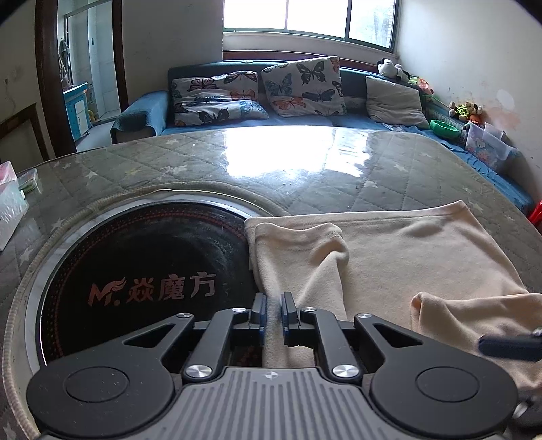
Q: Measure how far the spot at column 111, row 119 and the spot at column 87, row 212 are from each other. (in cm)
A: Approximately 358.1 centimetres.
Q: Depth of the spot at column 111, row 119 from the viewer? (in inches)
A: About 106.3 inches.
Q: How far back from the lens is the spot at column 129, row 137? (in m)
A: 0.998 metres.
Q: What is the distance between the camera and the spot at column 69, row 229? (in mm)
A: The spot at column 69, row 229 sits about 221 millimetres away.
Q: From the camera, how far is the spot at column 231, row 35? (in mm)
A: The camera is 1814 millimetres from the spot at column 231, row 35.
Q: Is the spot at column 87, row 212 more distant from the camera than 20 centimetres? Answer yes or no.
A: Yes.
